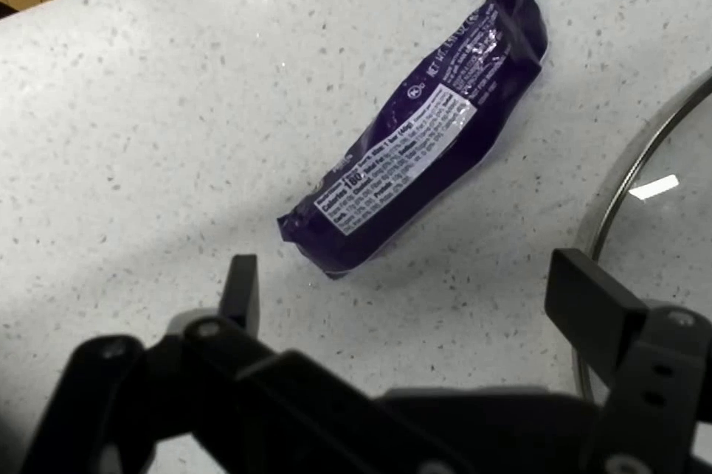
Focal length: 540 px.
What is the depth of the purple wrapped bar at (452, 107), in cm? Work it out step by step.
Real span ≈ 14.0 cm
Opposite edges: (312, 263), (540, 10)
Span in pixels = sqrt((540 - 312)^2 + (263 - 10)^2) = 341 px
Depth = focal length * real span / span in pixels = 540 * 14.0 / 341 = 22.2 cm
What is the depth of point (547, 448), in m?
0.081
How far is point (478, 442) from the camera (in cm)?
8.3
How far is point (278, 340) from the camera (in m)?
0.249
